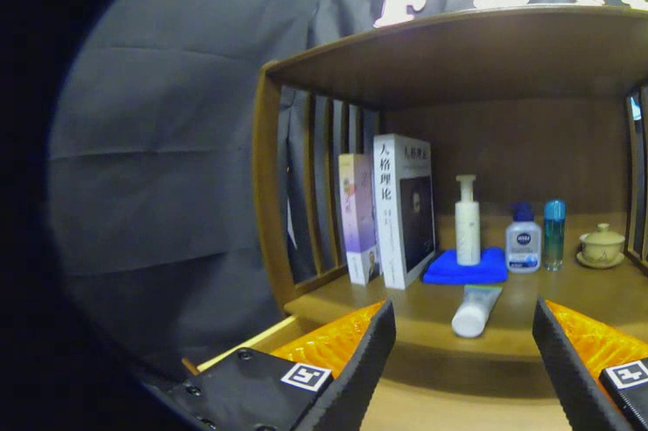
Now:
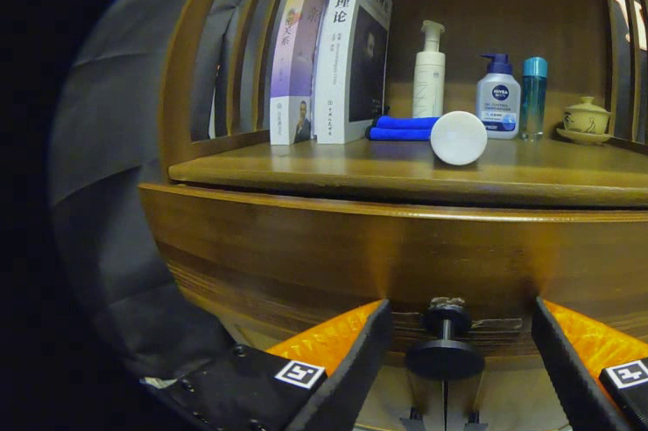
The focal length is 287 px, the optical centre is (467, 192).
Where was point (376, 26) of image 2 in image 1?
[419, 182]
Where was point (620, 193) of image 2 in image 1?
hidden
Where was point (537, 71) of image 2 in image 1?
[556, 214]
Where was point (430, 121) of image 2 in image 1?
[468, 267]
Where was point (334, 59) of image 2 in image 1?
[389, 230]
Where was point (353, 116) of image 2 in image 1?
[409, 266]
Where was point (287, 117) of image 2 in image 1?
[361, 266]
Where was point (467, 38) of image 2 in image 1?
[498, 167]
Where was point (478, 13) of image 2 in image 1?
[506, 142]
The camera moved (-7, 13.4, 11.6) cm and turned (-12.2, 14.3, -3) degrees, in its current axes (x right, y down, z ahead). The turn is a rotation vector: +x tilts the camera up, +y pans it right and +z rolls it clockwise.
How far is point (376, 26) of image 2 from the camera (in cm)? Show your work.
In image 1: (419, 182)
Lens distortion: too large to triangulate
Estimated depth ≈ 32.1 cm
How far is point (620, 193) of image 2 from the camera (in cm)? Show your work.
In image 1: hidden, so can't triangulate
Estimated depth ≈ 14.4 cm
